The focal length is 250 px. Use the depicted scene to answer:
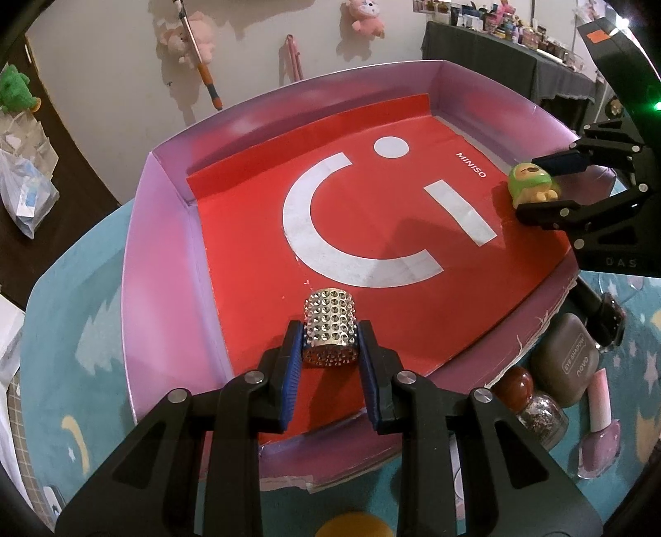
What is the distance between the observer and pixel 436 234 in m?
0.16

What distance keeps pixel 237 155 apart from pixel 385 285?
0.16 m

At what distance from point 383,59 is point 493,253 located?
1347 millimetres

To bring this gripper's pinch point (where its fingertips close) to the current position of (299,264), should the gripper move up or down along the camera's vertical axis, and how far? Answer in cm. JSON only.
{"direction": "up", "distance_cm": 3.5}

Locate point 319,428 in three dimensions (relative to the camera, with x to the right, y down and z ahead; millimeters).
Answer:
(-4, 79, 105)

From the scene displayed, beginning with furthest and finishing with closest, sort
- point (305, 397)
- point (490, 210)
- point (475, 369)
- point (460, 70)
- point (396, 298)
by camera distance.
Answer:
point (460, 70) > point (490, 210) > point (396, 298) > point (305, 397) > point (475, 369)

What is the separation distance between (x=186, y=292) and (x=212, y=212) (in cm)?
8.3

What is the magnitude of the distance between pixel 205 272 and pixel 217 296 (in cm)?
2.4

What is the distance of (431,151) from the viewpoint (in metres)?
0.20

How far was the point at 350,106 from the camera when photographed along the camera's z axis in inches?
8.11

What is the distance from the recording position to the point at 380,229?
0.543ft

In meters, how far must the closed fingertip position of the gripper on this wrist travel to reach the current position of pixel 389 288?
0.04

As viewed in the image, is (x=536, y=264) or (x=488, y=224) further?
(x=488, y=224)

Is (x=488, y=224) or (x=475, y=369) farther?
(x=488, y=224)

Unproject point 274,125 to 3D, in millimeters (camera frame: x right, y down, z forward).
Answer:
(-47, -119, 193)

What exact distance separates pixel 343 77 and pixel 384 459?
10.25 inches

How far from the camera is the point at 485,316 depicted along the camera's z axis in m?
0.12

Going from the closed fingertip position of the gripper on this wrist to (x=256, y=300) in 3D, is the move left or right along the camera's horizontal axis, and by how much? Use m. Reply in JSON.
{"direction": "left", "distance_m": 0.043}

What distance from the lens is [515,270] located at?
13.3 cm

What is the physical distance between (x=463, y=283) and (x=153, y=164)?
0.23 meters

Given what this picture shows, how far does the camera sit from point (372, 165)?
20.0 cm

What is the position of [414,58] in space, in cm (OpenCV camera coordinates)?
(47.5, -113.4, 100.8)

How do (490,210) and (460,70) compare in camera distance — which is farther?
(460,70)

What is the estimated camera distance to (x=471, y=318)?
0.12 metres

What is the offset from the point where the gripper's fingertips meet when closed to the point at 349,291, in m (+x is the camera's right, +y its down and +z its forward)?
(0.012, -0.019, 0.014)

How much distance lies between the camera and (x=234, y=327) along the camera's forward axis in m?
0.14

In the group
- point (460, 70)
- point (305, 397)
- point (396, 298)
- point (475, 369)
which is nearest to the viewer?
point (475, 369)
